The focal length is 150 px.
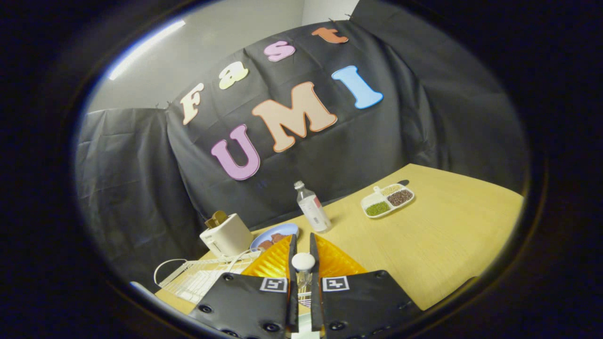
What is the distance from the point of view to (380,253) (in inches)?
9.80

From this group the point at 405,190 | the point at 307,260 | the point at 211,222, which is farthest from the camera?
the point at 211,222

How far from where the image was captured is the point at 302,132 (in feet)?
2.456

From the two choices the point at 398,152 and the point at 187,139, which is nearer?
the point at 398,152

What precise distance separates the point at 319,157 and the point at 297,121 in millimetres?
238

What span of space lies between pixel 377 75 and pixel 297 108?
0.486 m

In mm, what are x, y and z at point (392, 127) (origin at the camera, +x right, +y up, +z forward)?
(410, 258, 615)

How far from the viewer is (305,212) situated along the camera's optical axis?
453 mm

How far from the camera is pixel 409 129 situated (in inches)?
23.42

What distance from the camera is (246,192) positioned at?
34.90 inches

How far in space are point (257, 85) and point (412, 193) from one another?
96.3cm

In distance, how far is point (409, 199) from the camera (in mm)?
352

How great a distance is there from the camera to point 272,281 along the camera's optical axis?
0.061m

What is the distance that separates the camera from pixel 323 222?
44.3 cm

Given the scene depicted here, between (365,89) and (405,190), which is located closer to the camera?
(405,190)

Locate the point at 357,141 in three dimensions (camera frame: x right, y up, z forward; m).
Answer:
(0.250, 0.185, 0.697)

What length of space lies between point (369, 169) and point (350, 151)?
13.5 cm

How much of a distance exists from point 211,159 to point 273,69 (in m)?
0.758

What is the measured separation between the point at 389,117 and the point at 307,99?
0.418 meters

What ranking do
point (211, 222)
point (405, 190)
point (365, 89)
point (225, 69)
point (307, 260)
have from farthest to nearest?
point (225, 69)
point (365, 89)
point (211, 222)
point (405, 190)
point (307, 260)

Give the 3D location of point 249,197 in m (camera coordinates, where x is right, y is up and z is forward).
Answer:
(-0.343, -0.151, 0.890)

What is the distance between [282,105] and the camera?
73.3cm

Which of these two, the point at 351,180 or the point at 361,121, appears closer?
the point at 361,121
